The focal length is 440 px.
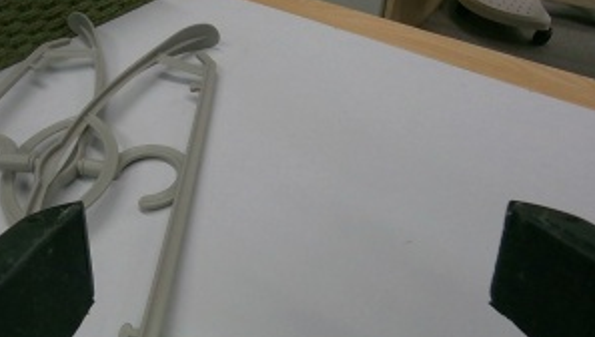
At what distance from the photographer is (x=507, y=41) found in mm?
1773

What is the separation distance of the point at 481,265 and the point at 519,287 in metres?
0.190

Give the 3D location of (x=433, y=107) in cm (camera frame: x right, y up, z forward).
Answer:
(11.3, 5.1, 38.4)

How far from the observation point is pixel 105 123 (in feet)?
1.080

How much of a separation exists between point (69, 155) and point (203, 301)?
0.502 feet

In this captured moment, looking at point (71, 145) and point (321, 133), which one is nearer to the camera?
point (71, 145)

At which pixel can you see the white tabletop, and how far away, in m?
(349, 181), 0.313 m

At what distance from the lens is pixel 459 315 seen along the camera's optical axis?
9.46 inches

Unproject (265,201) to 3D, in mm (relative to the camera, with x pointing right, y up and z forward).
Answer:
(-22, -23, 295)

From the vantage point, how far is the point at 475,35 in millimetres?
1804

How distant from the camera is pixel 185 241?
267 millimetres

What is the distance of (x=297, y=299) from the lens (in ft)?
0.794

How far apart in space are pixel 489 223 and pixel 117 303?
234 millimetres

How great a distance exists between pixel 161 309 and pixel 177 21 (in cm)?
36.5

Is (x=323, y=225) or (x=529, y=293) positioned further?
(x=323, y=225)

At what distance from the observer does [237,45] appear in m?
0.453

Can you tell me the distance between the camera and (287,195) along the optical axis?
0.986ft

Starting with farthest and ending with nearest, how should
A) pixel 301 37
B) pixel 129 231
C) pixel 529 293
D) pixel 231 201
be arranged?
pixel 301 37 > pixel 231 201 > pixel 129 231 > pixel 529 293
